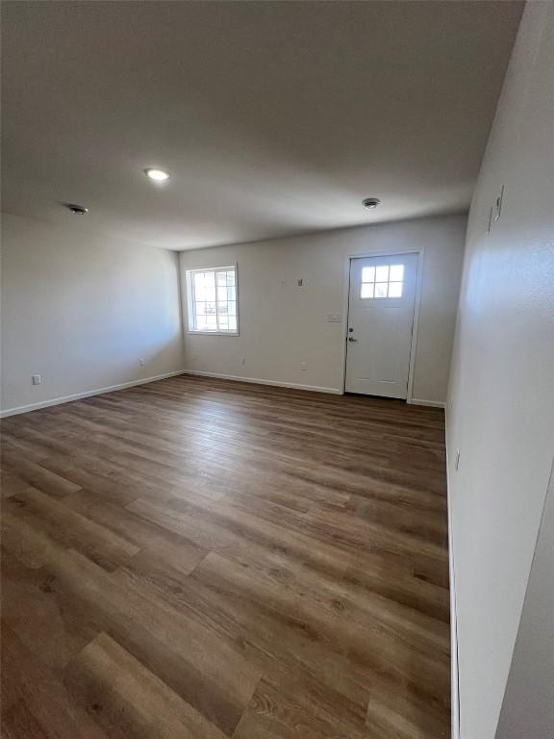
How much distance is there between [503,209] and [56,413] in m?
4.76

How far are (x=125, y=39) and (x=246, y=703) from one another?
105 inches

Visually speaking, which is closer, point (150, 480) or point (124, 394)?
point (150, 480)

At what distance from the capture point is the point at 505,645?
0.55m

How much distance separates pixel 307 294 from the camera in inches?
181

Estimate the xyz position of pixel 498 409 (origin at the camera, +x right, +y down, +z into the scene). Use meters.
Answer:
(0.65, 0.12, 0.86)

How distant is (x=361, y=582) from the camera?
1425 mm

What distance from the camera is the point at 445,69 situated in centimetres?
143

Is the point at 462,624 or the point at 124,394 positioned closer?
the point at 462,624

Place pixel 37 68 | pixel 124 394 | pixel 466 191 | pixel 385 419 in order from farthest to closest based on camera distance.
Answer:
pixel 124 394 > pixel 385 419 > pixel 466 191 > pixel 37 68

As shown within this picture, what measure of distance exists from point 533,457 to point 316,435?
261 centimetres

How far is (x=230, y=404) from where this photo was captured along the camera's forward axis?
4.18 metres

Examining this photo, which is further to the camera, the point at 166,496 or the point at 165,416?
the point at 165,416

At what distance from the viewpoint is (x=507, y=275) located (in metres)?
0.91

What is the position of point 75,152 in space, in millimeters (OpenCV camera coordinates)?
(-1503, -1618, 2174)

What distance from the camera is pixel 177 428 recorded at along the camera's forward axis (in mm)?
3303

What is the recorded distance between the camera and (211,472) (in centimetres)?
238

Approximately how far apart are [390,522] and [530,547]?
1519 mm

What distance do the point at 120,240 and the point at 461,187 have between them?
185 inches

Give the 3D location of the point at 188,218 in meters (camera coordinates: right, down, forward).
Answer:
(-1.12, -1.91, 3.69)

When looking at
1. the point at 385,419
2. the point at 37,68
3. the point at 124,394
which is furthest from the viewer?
the point at 124,394

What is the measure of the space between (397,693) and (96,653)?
113 centimetres

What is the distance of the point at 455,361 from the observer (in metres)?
2.82
